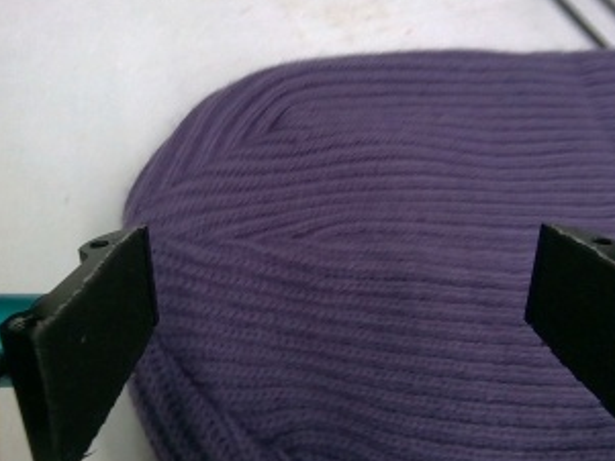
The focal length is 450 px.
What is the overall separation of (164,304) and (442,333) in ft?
0.269

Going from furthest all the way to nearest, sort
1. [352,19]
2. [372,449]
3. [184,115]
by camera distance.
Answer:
[352,19] → [184,115] → [372,449]

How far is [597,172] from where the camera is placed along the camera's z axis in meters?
0.170

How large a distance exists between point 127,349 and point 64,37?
16.5cm

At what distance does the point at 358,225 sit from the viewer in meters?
0.145

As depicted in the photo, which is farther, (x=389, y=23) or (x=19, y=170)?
(x=389, y=23)

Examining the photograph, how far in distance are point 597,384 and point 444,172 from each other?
0.299ft

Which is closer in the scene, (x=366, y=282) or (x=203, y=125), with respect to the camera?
(x=366, y=282)

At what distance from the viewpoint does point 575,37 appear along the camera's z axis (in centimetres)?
24.5

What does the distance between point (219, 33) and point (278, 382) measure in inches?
6.25

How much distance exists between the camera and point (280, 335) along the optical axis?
0.127 m

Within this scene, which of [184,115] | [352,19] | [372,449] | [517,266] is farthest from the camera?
[352,19]

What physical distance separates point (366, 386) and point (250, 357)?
3.4 cm

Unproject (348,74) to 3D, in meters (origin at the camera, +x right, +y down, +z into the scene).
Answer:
(0.016, -0.062, 0.177)

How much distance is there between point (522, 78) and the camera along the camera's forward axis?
0.610ft

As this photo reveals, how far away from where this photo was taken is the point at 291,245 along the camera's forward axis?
0.446ft

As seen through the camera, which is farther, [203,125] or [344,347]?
[203,125]

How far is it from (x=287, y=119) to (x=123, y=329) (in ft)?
0.344

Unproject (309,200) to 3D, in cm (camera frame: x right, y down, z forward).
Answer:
(0.1, -1.0, 14.7)

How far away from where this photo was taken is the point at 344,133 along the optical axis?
159mm

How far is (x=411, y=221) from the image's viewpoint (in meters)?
0.148

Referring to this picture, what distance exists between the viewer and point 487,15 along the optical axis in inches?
9.54

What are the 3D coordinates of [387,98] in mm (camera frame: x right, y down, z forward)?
(30, -50, 170)
